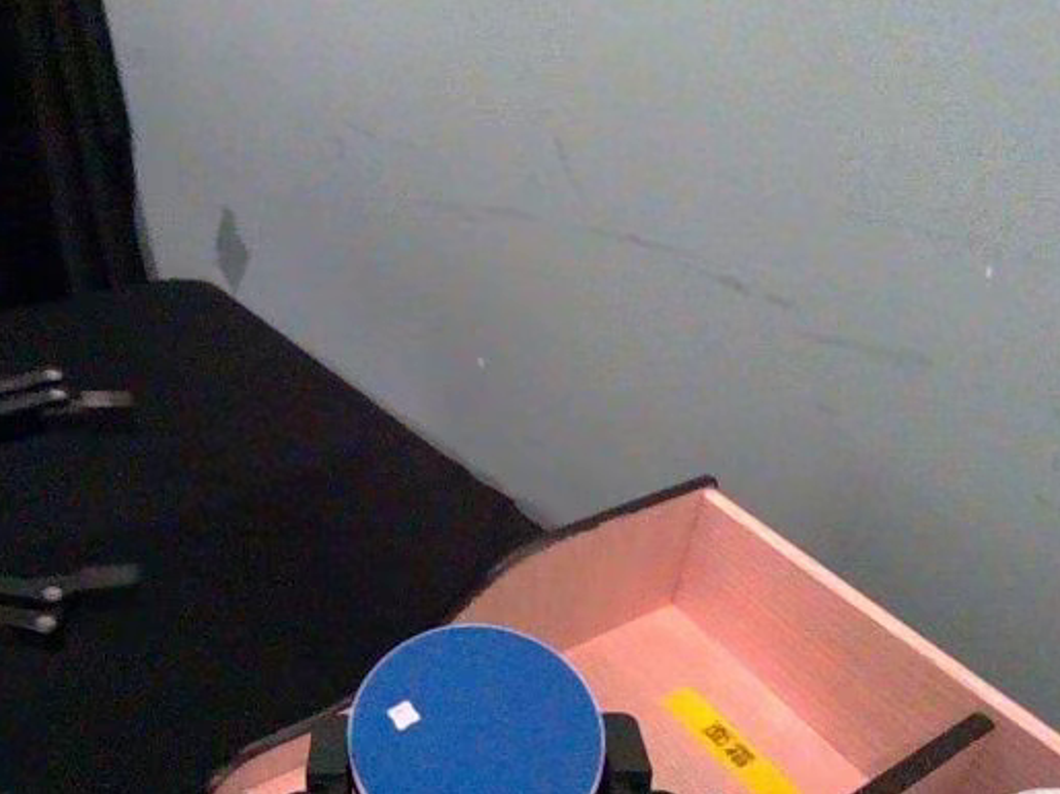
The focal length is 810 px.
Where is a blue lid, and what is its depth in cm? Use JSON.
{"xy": [476, 727], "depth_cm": 14.9}
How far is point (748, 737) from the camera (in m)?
0.262
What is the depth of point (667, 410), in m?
0.379
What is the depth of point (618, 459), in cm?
41.8
